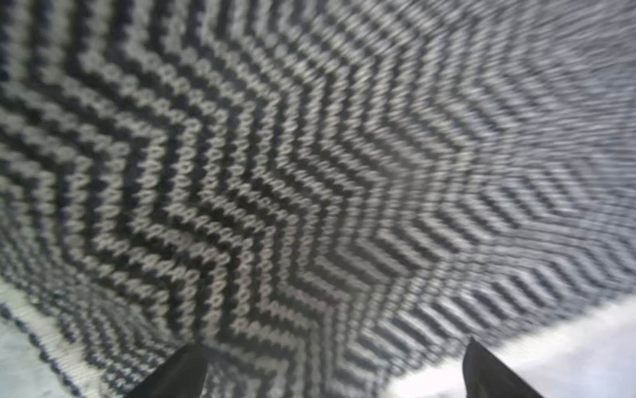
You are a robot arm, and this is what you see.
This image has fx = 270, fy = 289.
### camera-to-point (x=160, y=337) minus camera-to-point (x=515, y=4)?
Seen from the camera, point (x=160, y=337) lies further off than point (x=515, y=4) by about 0.035 meters.

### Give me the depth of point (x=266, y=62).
The camera is separated from point (x=266, y=62) by 0.097 meters.

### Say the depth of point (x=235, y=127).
The distance between the camera and point (x=235, y=127) comes out to 0.105 meters.

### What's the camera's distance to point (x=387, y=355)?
From the lens, point (x=387, y=355) is about 0.136 meters away.

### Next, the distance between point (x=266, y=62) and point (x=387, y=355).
As the crow flies, point (x=266, y=62) to point (x=387, y=355) is 0.135 meters.

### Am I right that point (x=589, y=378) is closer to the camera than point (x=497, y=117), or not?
no

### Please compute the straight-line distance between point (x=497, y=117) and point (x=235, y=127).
The vector from point (x=497, y=117) to point (x=235, y=127) has a length of 0.104 meters.

